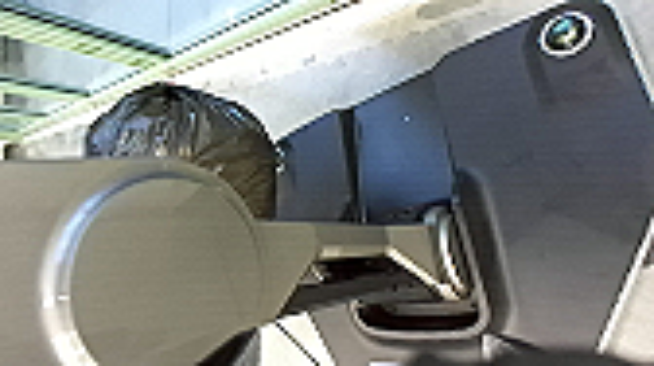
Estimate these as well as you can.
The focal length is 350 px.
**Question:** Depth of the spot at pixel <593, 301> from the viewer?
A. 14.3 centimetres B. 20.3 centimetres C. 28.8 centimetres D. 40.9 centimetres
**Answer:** D

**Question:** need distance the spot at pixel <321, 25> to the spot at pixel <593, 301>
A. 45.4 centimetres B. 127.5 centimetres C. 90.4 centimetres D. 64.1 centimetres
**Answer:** C

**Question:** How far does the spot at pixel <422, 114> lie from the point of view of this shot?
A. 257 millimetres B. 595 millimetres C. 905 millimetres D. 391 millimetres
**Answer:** B

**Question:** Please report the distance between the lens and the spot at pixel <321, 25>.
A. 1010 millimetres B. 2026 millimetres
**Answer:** A

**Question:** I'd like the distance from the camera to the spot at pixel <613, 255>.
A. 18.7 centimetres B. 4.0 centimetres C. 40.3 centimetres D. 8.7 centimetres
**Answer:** C

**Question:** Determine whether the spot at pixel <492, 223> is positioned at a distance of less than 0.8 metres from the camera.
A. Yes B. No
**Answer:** A

